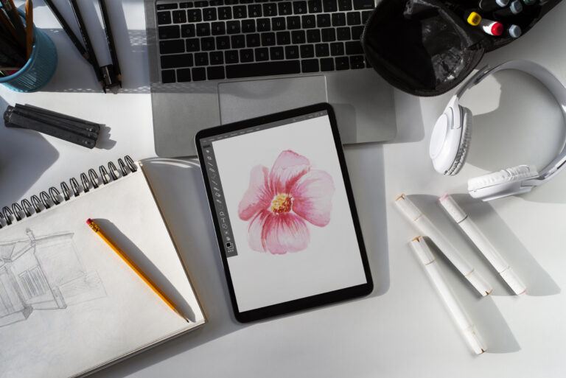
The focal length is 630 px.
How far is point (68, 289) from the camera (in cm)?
77.8
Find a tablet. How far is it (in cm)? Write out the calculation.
Location: (284, 213)
Endpoints: (261, 117), (306, 307)
Apparent size = √((306 − 261)² + (307 − 117)²) = 195 px
Real size ≈ 24.6 cm
Depth = focal length × real size / apparent size = 630 × 24.6 / 195 = 79.5 cm
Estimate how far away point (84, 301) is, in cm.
77.7
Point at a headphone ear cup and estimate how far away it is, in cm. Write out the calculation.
Location: (462, 142)
Endpoints: (455, 174), (469, 109)
Apparent size = √((469 − 455)² + (174 − 109)²) = 66 px
Real size ≈ 7.8 cm
Depth = focal length × real size / apparent size = 630 × 7.8 / 66 = 74.5 cm
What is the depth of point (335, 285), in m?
0.789
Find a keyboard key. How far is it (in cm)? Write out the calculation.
Location: (263, 69)
Endpoints: (226, 71), (300, 66)
Apparent size = √((300 − 226)² + (71 − 66)²) = 74 px
Real size ≈ 9.4 cm
Depth = focal length × real size / apparent size = 630 × 9.4 / 74 = 80.0 cm
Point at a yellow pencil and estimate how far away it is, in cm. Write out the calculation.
Location: (134, 267)
Endpoints: (87, 219), (189, 322)
Apparent size = √((189 − 87)² + (322 − 219)²) = 145 px
Real size ≈ 17.7 cm
Depth = focal length × real size / apparent size = 630 × 17.7 / 145 = 76.9 cm
